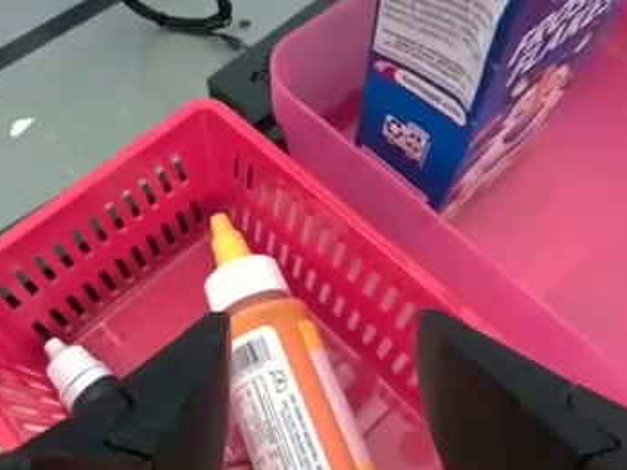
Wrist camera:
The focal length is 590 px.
If a scanner swept across the photo starting from its left edge, which would it reach first, the smaller white-capped bottle @ x=72, y=371 or the white cap @ x=245, y=281?
Answer:
The smaller white-capped bottle.
If a tracker's offset is estimated x minus true x (rightward positive), and it put the estimate on the white cap @ x=245, y=281 when the truth was the smaller white-capped bottle @ x=72, y=371, is the offset positive or negative?
Answer:
Positive.
Is the red basket @ x=119, y=242 closer to the image's right edge than to its left edge?
Answer:
No.
